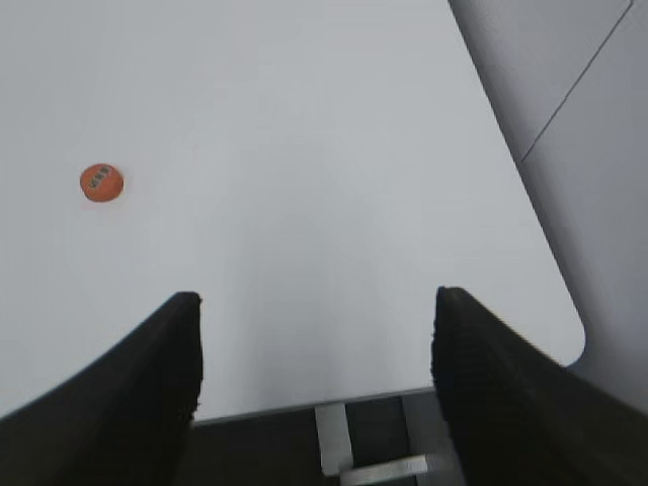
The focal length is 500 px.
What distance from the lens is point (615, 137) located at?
1.141 ft

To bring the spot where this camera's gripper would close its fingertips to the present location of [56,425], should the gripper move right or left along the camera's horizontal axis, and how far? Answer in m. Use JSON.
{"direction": "left", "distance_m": 0.036}

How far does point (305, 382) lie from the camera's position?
0.330 meters

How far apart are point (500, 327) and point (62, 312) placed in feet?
1.057

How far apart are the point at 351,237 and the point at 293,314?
3.00 inches

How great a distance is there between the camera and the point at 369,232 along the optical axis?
1.270 ft

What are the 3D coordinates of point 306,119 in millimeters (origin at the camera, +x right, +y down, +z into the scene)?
(-18, -91, 432)

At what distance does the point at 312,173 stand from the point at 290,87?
0.093 metres

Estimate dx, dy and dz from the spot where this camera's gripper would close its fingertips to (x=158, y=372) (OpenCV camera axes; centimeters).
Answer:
(-2.9, 0.1, -3.1)

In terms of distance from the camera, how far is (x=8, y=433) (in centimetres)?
6.6

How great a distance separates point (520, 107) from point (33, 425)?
1.556ft

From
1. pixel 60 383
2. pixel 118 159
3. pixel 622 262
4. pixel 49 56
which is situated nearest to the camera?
pixel 60 383

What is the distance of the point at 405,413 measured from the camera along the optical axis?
1.095m

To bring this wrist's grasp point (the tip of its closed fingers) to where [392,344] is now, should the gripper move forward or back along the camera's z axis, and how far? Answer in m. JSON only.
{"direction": "forward", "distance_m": 0.226}

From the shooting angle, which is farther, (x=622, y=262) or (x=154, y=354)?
(x=622, y=262)

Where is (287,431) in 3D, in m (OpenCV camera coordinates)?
(-0.086, 0.452, 1.089)

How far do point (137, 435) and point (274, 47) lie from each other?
437 mm

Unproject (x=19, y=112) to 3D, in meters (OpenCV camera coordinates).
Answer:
(-0.250, -0.091, 0.408)

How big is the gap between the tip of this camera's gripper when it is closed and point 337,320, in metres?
0.235

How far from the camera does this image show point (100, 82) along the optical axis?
430 mm

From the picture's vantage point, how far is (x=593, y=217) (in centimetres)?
37.9

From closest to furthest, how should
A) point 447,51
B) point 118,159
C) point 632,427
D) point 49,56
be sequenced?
point 632,427 < point 118,159 < point 49,56 < point 447,51

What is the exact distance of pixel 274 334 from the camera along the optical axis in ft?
1.126

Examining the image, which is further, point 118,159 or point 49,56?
point 49,56

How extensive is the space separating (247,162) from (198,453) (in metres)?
0.856

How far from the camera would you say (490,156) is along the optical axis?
43.1cm

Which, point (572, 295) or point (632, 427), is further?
point (572, 295)
